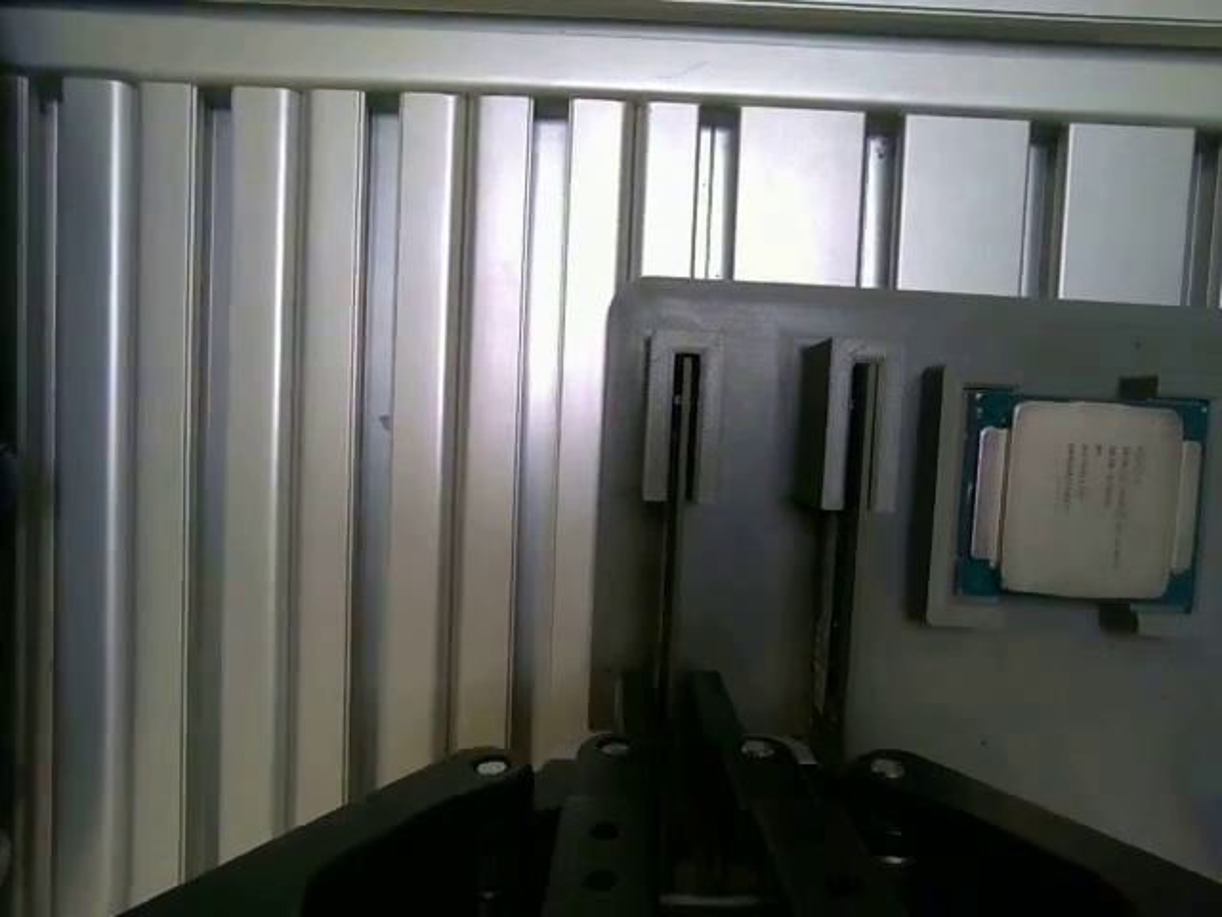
### Determine whether the processor chip is wider than 20mm.
Options: No | Yes
Yes

### Kindly provide the distance between the grey holder seen at column 755, row 593 and the ram seen at column 669, row 556.
Options: 37mm | 23mm
23mm

### From the camera, how far is the grey holder?
Options: 449mm | 110mm | 281mm | 175mm
175mm

